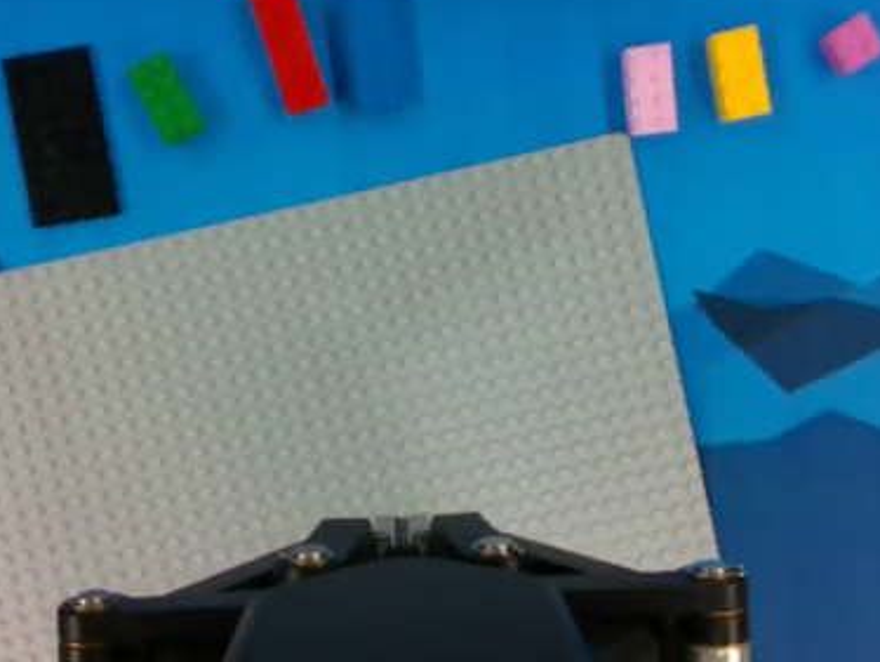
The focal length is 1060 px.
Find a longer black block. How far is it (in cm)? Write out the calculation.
Location: (55, 133)
Endpoints: (44, 53), (77, 219)
Size in the image = √((77 - 44)² + (219 - 53)²) = 169 px
Actual size ≈ 6.4 cm
Depth = focal length × actual size / size in the image = 1060 × 6.4 / 169 = 40.1 cm
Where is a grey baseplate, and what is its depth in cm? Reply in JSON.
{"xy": [241, 356], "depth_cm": 40.4}
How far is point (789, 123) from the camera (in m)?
0.416
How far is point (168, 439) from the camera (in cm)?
40.2
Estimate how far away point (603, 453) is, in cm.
41.1
